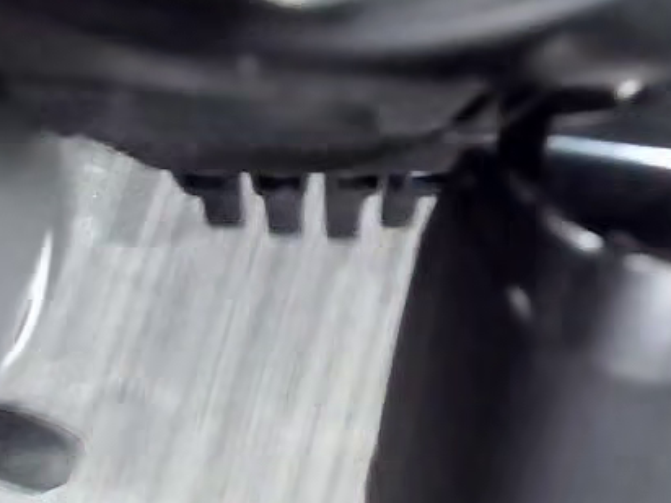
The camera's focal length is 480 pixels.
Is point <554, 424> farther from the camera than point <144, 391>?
no
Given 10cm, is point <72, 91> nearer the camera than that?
yes
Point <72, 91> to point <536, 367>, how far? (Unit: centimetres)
5.8cm
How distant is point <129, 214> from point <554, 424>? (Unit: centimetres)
60.1cm
